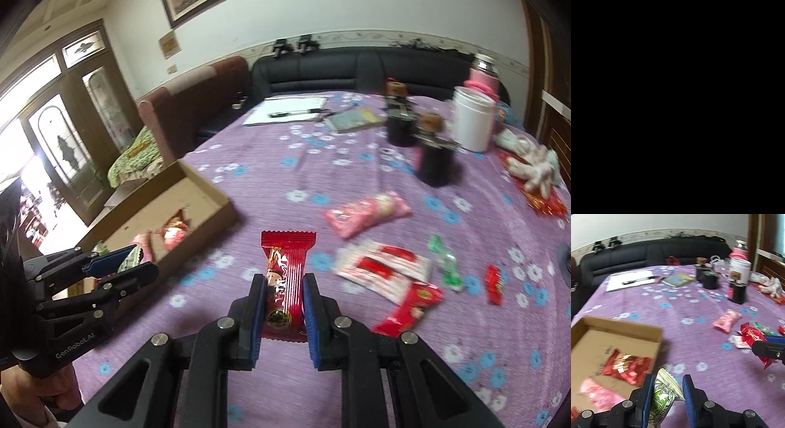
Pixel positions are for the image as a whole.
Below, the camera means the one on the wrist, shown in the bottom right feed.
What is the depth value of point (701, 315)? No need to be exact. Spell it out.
Thirty-three centimetres.
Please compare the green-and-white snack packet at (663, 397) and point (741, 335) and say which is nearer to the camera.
The green-and-white snack packet at (663, 397).
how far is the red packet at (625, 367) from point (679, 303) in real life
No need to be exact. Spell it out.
Twenty-three centimetres.
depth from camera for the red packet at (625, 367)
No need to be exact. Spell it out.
Nineteen centimetres.
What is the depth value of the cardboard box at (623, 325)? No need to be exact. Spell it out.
Twenty-five centimetres.
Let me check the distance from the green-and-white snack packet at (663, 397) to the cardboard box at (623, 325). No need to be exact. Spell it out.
Twenty centimetres.
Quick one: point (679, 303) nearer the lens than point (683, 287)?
Yes.
